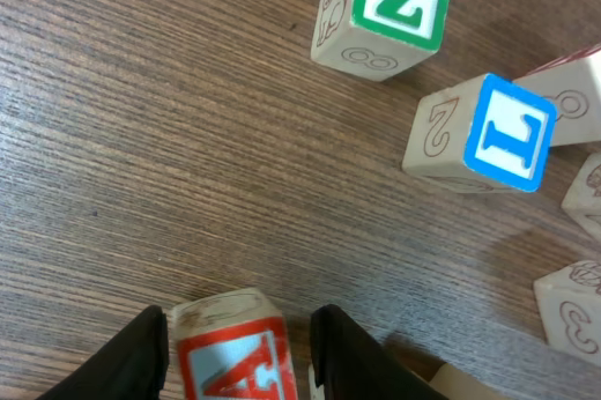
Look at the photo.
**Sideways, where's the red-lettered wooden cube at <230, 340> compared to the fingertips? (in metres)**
left: 0.003

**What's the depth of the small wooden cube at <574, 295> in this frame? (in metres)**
0.141

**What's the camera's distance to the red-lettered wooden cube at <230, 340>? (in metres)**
0.095

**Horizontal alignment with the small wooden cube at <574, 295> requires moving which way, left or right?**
right

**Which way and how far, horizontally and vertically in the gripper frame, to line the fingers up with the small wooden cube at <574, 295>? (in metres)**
right: 0.125, down: 0.025

